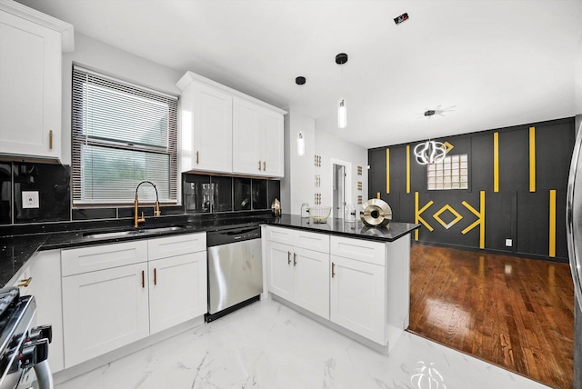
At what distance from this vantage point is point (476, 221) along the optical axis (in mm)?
4801

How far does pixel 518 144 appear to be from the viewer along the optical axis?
437 centimetres

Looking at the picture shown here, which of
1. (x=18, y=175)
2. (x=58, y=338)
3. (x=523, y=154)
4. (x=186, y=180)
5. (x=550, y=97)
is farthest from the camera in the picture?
(x=523, y=154)

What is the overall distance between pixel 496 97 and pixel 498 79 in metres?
0.64

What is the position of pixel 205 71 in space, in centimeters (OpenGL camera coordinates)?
(-96, 138, -248)

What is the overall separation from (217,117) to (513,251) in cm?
594

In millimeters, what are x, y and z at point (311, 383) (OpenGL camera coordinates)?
(134, -1234, -1451)

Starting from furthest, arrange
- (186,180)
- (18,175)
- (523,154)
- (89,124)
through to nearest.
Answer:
(523,154), (186,180), (89,124), (18,175)

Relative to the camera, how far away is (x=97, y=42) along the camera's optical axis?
2.00 m

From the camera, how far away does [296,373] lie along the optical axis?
154 centimetres

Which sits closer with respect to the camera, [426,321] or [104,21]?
[104,21]

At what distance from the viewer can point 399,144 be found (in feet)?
19.2

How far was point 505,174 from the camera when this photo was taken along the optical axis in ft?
14.8

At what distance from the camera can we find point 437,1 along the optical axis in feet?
5.22

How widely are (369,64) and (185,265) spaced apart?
2.70 metres

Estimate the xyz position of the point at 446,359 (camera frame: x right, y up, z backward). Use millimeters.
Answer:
(1167, -1235, -1660)

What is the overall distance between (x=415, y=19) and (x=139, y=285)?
9.79 ft

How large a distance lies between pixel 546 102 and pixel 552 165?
60.4 inches

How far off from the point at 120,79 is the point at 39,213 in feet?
4.49

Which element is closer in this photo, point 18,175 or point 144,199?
point 18,175

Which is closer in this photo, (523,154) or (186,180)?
(186,180)

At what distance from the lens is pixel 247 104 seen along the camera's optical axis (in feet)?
8.96

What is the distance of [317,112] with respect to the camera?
12.0ft
